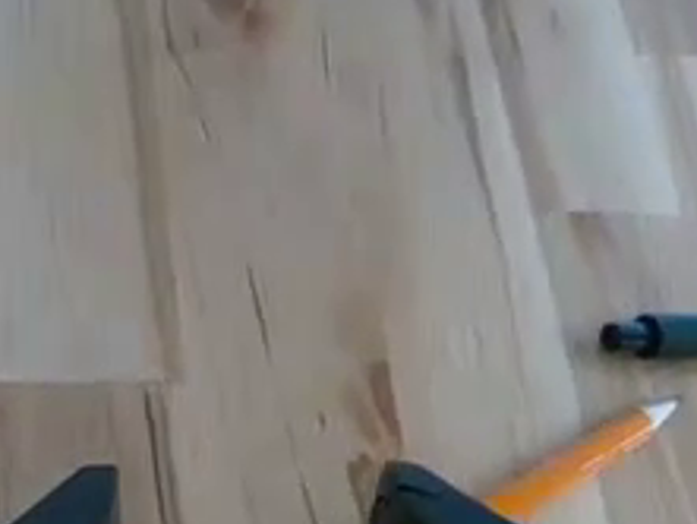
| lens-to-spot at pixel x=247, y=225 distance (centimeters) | 21.6 |
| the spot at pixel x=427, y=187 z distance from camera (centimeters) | 24.1 |
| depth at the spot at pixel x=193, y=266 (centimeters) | 20.7 |
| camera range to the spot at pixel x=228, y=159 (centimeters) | 22.2 |
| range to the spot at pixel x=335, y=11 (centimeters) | 25.4 |
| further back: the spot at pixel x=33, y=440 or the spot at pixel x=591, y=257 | spot at pixel x=591, y=257 |
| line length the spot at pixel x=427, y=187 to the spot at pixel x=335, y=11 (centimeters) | 5.0 |
